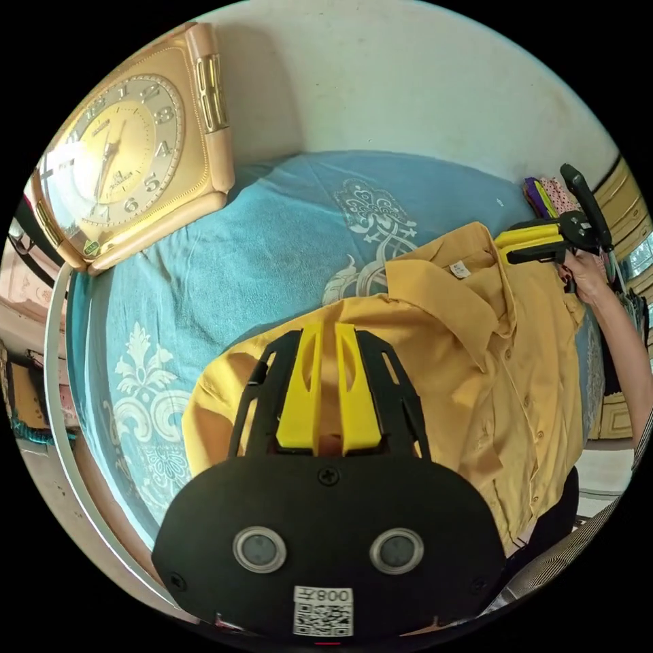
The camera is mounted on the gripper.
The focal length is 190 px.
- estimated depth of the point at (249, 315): 19.4 cm.
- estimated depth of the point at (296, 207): 22.5 cm.
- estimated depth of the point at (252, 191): 22.7 cm.
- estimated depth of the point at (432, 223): 23.5 cm.
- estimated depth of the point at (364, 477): 4.6 cm.
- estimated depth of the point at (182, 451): 15.6 cm.
